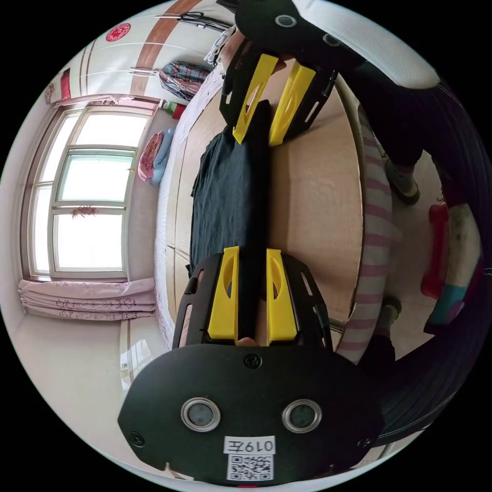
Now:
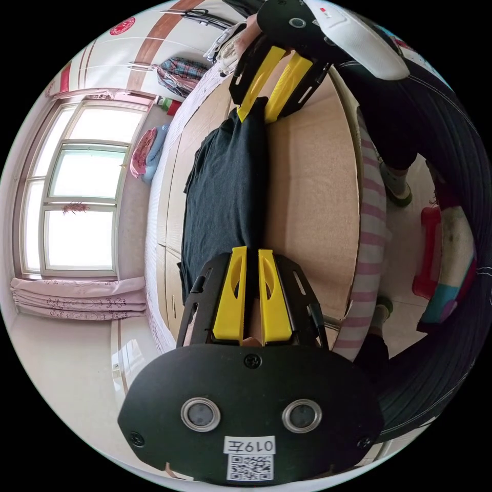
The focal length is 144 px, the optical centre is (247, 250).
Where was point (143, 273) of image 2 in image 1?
[153, 274]
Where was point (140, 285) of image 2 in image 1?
[150, 286]
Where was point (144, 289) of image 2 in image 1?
[154, 290]
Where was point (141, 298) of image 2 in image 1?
[151, 298]
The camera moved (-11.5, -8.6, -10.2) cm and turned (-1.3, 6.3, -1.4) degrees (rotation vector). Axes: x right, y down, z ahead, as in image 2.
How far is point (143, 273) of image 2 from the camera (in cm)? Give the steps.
Match in image 1: (153, 274)
Lens distortion: too large to triangulate
Depth by eye ≈ 281.7 cm
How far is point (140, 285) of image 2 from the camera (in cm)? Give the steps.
Match in image 1: (150, 286)
Lens distortion: too large to triangulate
Depth by eye ≈ 264.0 cm
